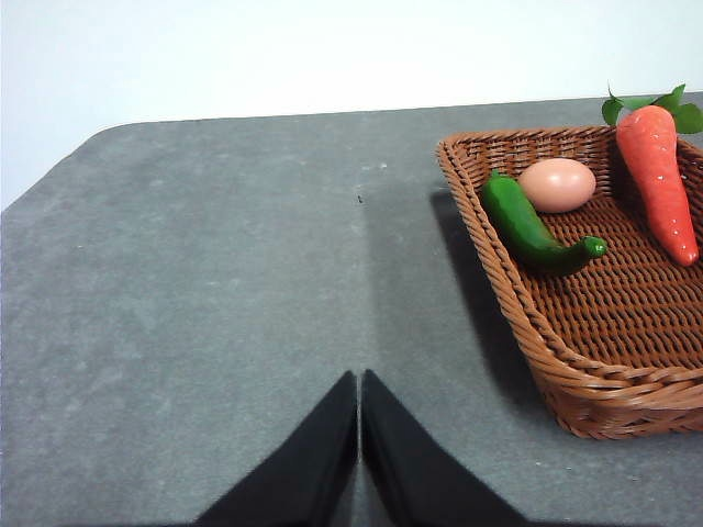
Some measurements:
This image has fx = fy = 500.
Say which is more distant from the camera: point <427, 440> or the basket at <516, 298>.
basket at <516, 298>
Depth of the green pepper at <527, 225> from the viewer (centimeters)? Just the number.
34.6
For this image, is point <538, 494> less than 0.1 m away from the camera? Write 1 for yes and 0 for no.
0
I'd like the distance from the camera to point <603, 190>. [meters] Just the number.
0.444
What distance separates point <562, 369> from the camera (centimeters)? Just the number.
20.6
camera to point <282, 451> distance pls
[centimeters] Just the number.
8.4
